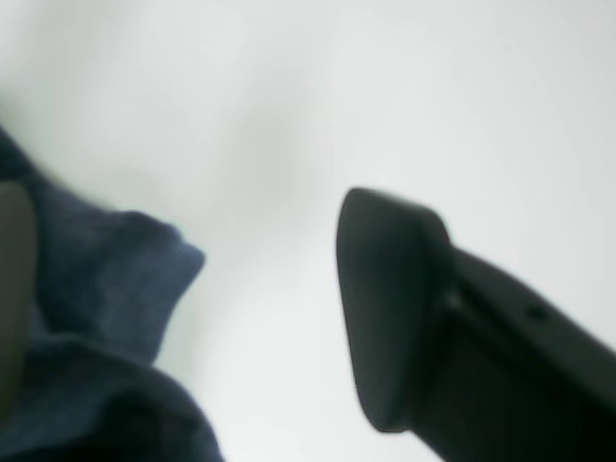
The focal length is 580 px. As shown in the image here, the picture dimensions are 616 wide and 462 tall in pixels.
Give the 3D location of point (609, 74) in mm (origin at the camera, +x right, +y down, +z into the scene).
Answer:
(165, -88, 378)

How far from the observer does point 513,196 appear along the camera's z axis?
1.046 feet

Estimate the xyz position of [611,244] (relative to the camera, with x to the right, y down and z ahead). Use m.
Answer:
(0.158, 0.008, 0.355)

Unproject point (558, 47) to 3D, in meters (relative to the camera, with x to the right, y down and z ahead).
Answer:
(0.132, -0.100, 0.359)

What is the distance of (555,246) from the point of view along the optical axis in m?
0.330

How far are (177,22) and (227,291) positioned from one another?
109mm

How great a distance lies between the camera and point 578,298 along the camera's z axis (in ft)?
1.092

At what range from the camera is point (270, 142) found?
245 millimetres

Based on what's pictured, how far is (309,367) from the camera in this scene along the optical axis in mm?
238

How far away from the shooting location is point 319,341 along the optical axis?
0.243 m

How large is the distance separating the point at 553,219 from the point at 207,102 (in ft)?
0.647

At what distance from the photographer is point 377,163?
274 mm

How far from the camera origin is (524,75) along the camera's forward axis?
339 millimetres

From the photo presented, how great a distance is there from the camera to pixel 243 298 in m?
0.227
